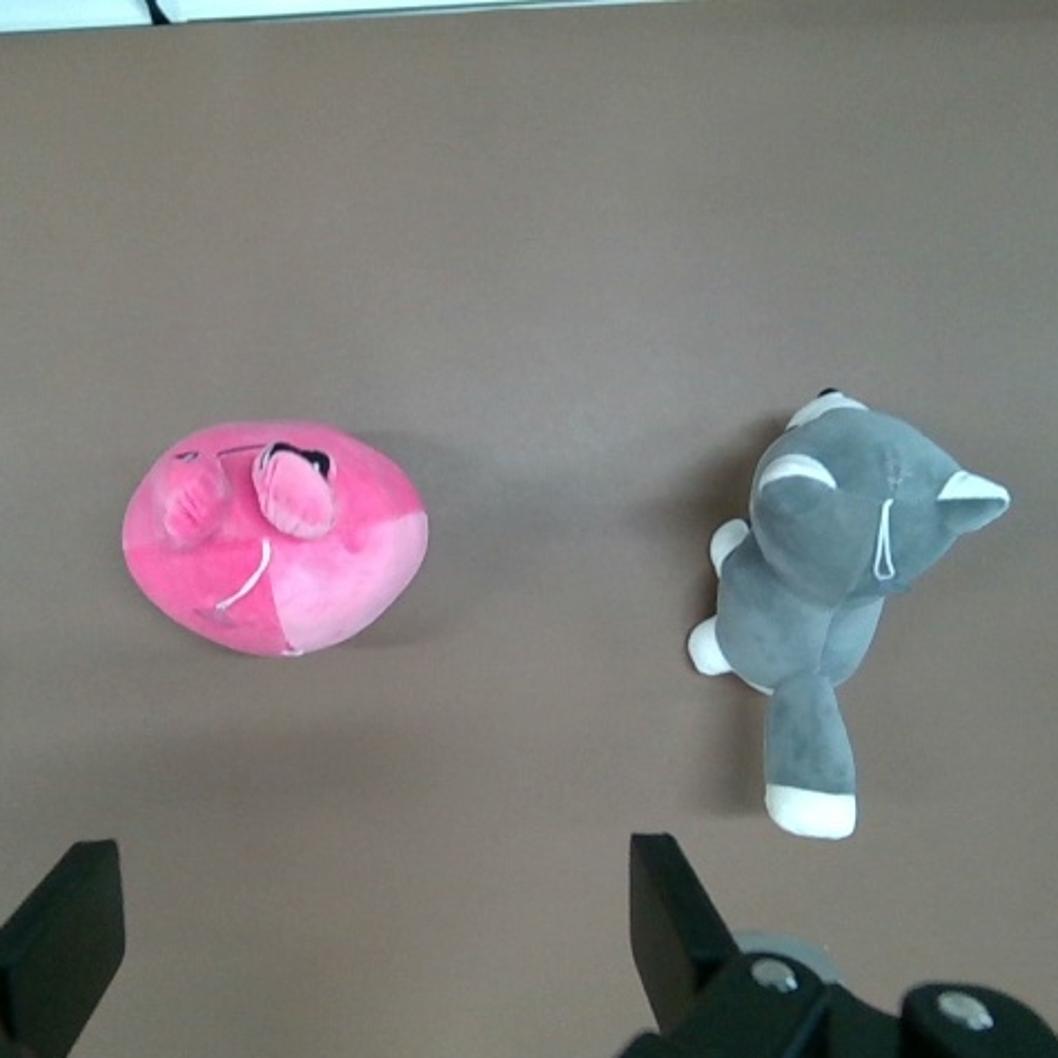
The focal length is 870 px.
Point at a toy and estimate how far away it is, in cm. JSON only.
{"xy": [272, 535], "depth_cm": 47.3}
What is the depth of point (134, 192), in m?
0.62
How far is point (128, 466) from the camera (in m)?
0.62
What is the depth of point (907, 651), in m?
0.62
